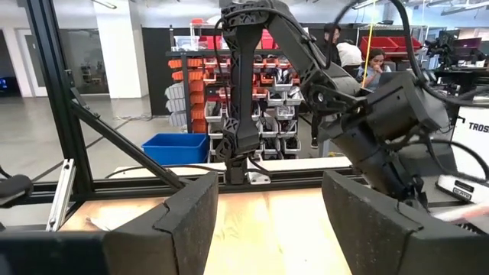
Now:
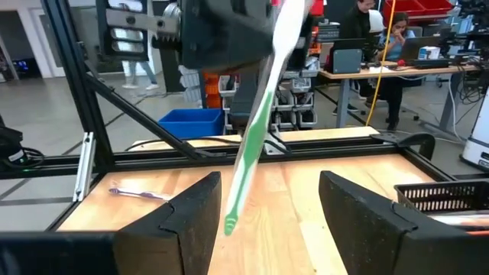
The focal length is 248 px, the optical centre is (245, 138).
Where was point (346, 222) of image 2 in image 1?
on the gripper
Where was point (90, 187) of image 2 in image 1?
[66, 217]
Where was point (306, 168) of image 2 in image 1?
[290, 198]
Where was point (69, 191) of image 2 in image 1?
[41, 221]
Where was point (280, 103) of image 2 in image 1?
[264, 130]
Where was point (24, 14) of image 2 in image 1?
[9, 34]
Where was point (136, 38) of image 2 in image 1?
moved
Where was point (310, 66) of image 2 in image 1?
[294, 95]
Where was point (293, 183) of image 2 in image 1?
[276, 214]
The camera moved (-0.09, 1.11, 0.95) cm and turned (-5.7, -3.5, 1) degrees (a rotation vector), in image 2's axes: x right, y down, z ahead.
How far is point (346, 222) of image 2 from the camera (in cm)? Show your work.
Same point in image 1: it moves with the camera, so can't triangulate
Depth ≈ 8.2 cm
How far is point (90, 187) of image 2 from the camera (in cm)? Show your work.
Same point in image 1: (66, 217)
Lens distortion: small
Corrected for the turn = (66, 217) rotated by (5.7, 3.5, -1) degrees = (93, 191)
Disparity in y = 191 - 187 = 4 px, too small to triangulate
Depth ≈ 54.4 cm
